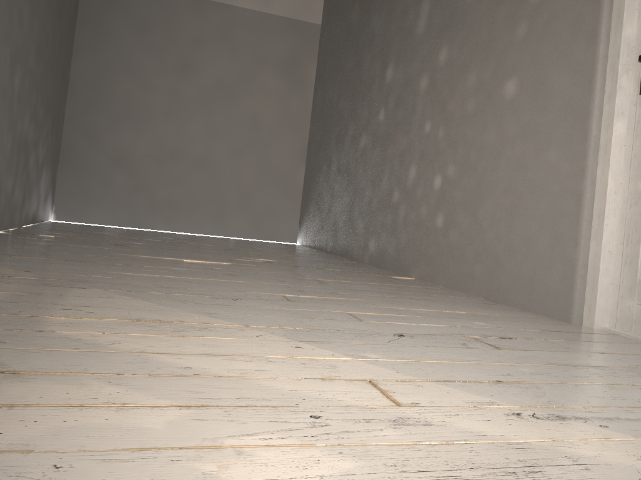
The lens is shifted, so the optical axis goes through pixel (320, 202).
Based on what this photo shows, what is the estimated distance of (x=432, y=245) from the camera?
3.47 m

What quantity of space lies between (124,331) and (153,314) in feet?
0.78

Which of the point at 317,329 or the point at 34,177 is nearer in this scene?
the point at 317,329

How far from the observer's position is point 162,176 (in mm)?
6057

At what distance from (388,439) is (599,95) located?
6.57ft

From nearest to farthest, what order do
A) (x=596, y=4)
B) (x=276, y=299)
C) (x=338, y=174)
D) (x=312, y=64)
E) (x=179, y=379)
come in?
(x=179, y=379) → (x=276, y=299) → (x=596, y=4) → (x=338, y=174) → (x=312, y=64)

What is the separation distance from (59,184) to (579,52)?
16.7 feet

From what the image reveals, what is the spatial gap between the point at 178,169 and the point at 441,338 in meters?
4.89

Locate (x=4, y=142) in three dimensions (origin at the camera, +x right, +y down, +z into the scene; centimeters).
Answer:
(-202, -38, 353)

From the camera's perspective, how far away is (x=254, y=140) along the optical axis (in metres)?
6.36

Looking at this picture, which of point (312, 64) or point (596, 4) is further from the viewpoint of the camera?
point (312, 64)

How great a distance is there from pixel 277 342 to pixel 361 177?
11.3 feet

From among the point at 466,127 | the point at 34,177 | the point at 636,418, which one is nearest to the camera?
the point at 636,418

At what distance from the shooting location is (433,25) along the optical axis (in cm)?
380

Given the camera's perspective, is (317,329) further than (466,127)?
No

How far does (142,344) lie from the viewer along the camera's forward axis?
1233 millimetres

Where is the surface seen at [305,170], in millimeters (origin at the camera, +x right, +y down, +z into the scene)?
(-180, -368, 6503)

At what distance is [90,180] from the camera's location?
5836 millimetres

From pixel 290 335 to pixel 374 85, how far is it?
11.6 ft

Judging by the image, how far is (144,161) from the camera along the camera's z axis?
6.00 m

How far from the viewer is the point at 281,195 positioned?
21.2 feet

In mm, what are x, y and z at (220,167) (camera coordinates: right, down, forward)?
(-1126, -389, 6246)

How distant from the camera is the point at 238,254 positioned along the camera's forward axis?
405 cm
